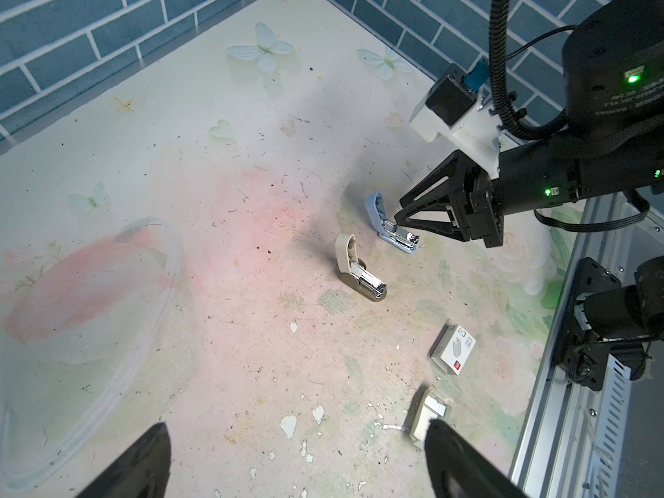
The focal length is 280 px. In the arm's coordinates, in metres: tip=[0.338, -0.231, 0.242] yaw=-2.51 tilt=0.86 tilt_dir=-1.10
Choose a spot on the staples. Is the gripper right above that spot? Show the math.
Staples: pixel (438, 404)
Spot straight below the gripper: (253, 405)
Gap right in the picture ≈ 0.226 m
Gap up in the picture ≈ -0.002 m
Picture right, in the arm's axes = (cos(yaw), sin(yaw)) = (cos(-2.51), sin(-2.51)) = (-0.807, -0.590)
Picture up, in the arm's axes = (-sin(yaw), cos(yaw)) = (0.590, -0.807)
Move = gap right × picture right + gap up × picture up = 0.226 × (-0.807, -0.590) + (-0.002) × (0.590, -0.807) = (-0.184, -0.132) m
Target = tip + move = (0.338, -0.231) + (-0.184, -0.132) = (0.154, -0.363) m
Distance to move = √((-0.184)² + (-0.132)²) = 0.226 m
Lined up (within 0.02 m)? 0.226 ≥ 0.02, so no
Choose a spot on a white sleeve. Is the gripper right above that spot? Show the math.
White sleeve: pixel (452, 349)
Spot straight below the gripper: (253, 405)
Gap right in the picture ≈ 0.247 m
Gap up in the picture ≈ 0.058 m
Picture right, in the arm's axes = (cos(yaw), sin(yaw)) = (cos(-2.51), sin(-2.51)) = (-0.807, -0.590)
Picture up, in the arm's axes = (-sin(yaw), cos(yaw)) = (0.590, -0.807)
Move = gap right × picture right + gap up × picture up = 0.247 × (-0.807, -0.590) + 0.058 × (0.590, -0.807) = (-0.165, -0.193) m
Target = tip + move = (0.338, -0.231) + (-0.165, -0.193) = (0.173, -0.424) m
Distance to move = √((-0.165)² + (-0.193)²) = 0.254 m
Lined up (within 0.02 m)? 0.254 ≥ 0.02, so no
